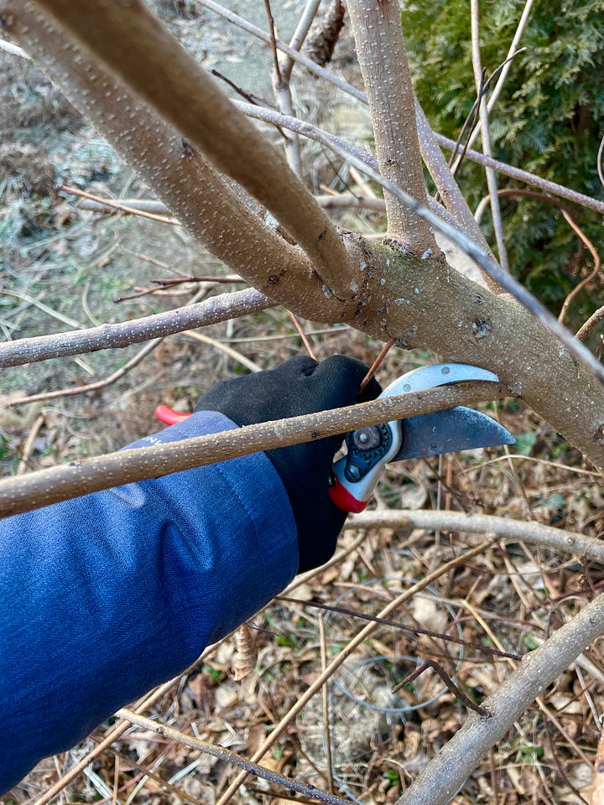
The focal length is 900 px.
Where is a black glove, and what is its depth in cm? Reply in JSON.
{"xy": [305, 457], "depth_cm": 50.0}
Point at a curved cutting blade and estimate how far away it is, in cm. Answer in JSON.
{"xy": [449, 433], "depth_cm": 50.4}
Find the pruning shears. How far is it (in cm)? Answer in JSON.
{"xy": [402, 433], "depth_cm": 51.5}
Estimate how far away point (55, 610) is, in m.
0.435
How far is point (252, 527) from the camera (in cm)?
48.6
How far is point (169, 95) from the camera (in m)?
0.279
